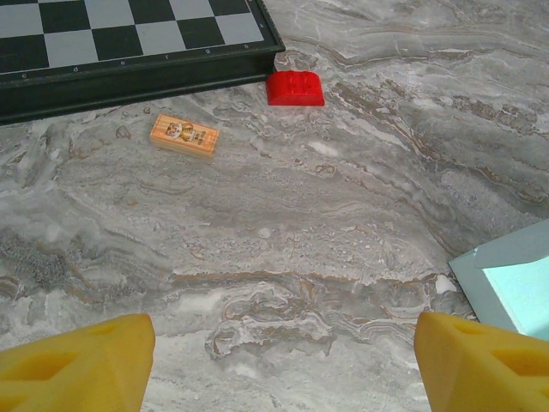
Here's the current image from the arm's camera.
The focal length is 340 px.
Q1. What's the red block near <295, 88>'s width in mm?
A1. 36

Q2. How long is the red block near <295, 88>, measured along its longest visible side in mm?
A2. 60

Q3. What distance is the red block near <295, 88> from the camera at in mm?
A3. 360

